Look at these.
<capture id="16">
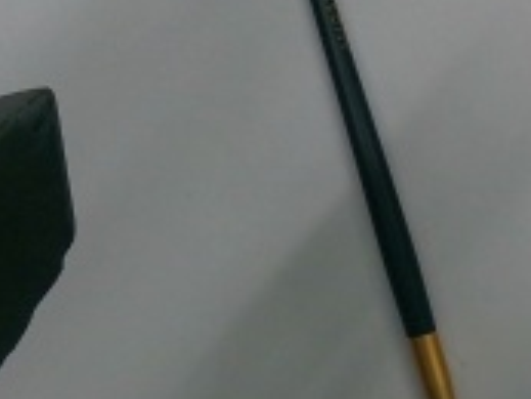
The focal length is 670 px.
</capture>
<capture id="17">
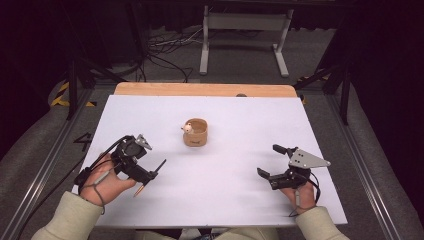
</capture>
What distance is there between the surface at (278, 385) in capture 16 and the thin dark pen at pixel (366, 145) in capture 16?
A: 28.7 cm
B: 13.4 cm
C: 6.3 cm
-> C
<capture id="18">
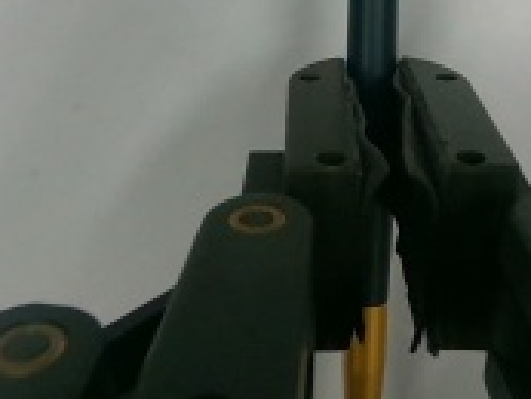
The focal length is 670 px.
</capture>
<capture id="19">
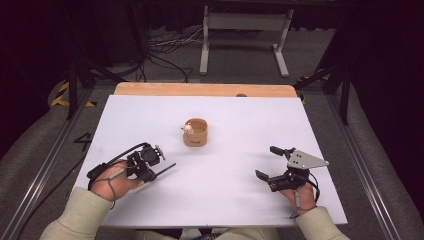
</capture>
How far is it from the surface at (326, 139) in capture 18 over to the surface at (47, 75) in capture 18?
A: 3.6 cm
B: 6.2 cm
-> B
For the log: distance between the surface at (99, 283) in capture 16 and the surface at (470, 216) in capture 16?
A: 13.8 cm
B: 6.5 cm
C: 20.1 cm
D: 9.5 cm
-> D
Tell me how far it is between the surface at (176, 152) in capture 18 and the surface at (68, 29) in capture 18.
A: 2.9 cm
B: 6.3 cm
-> A
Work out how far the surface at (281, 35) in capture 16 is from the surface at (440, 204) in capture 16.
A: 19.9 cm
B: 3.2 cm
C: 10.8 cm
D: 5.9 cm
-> D
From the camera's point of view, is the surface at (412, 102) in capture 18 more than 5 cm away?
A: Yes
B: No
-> A
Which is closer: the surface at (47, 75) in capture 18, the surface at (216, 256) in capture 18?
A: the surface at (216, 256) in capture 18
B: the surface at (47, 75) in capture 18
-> A
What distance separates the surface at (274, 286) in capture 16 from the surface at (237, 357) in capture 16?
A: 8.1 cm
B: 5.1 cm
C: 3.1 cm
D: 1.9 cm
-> D
